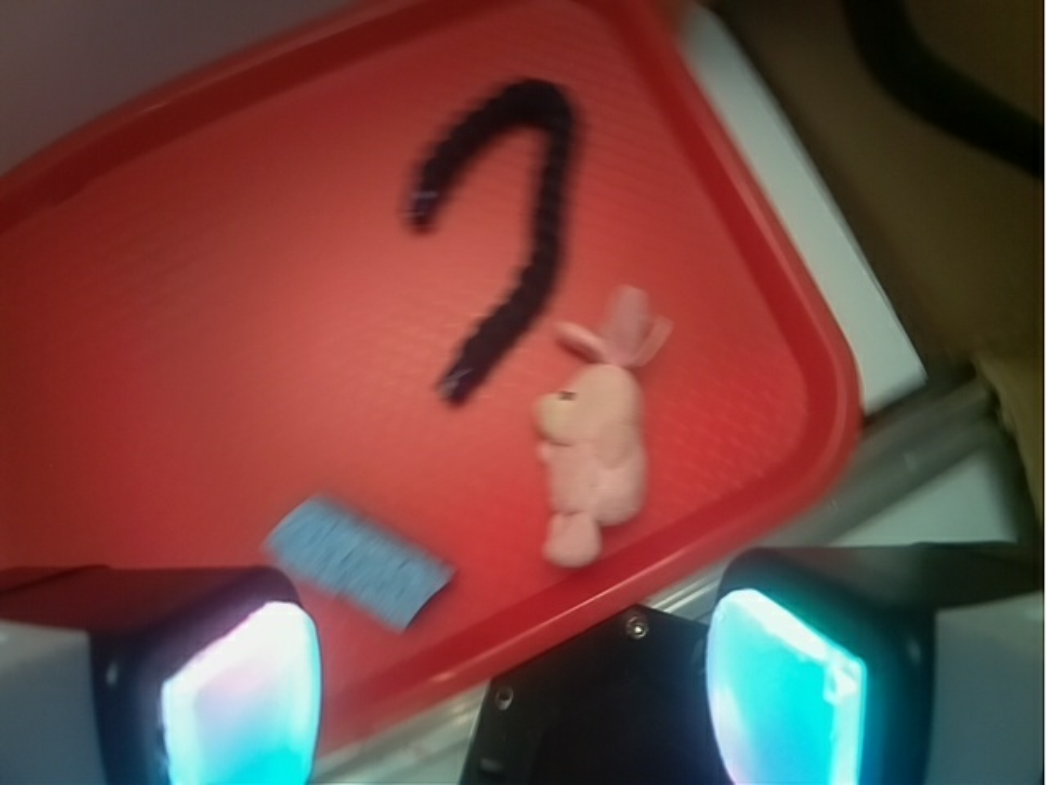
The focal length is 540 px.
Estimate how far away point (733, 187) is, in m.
0.25
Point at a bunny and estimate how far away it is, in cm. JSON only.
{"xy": [590, 424], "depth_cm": 21.0}
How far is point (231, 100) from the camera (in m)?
0.25
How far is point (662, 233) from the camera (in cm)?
25.4
